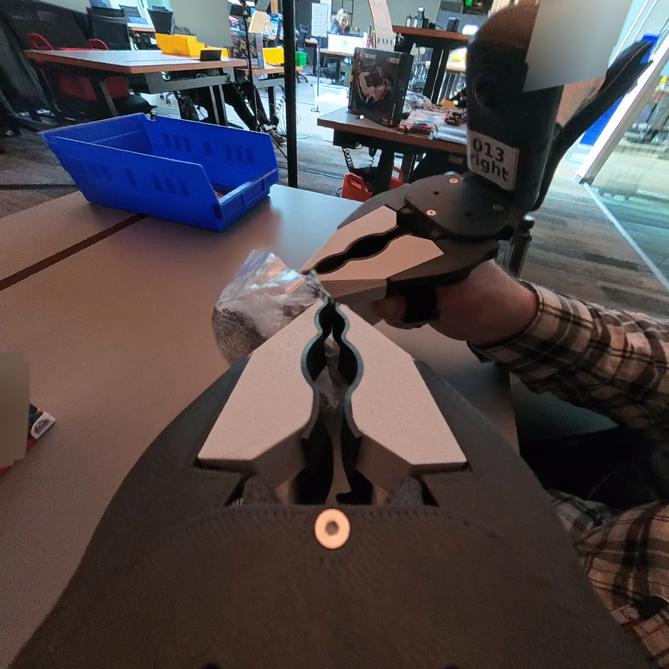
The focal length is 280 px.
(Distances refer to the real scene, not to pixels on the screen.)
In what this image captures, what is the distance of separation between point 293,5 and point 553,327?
151.9 cm

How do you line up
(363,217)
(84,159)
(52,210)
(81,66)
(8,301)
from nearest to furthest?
1. (363,217)
2. (8,301)
3. (84,159)
4. (52,210)
5. (81,66)

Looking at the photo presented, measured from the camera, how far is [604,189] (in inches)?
128.40

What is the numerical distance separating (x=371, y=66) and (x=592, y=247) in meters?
2.088

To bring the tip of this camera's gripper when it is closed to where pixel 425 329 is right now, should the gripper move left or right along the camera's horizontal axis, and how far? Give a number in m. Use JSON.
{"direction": "right", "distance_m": 0.111}

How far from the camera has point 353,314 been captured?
0.393 ft

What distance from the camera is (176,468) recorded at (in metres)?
0.062

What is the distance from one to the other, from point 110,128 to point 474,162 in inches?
25.50

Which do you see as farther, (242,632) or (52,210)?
(52,210)

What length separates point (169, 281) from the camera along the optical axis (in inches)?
14.41

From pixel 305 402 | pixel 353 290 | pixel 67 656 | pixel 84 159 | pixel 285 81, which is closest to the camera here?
pixel 67 656

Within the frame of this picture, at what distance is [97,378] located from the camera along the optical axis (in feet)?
0.856

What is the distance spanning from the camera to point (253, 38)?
7.771ft

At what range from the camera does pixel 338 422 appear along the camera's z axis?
249mm

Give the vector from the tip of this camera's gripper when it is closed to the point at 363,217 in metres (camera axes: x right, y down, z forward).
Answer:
(0.020, -0.066, 0.042)

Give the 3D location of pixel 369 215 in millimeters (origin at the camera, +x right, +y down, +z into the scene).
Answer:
(24, -82, 194)

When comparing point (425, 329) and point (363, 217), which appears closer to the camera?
point (363, 217)

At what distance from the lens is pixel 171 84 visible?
181.4cm

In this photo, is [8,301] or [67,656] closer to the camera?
[67,656]

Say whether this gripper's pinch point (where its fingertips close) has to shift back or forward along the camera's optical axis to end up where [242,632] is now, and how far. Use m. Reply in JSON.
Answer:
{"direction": "back", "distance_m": 0.113}

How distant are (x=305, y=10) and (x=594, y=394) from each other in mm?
6900

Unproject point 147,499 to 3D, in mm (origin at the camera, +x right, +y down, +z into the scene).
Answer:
(-38, 34, 57)

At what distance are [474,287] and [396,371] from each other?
15.2 cm

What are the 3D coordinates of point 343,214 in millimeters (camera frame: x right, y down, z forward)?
(17, -235, 549)

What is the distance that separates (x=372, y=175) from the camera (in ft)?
6.549

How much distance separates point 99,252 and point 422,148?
4.838 feet

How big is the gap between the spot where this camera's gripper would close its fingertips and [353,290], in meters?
0.019
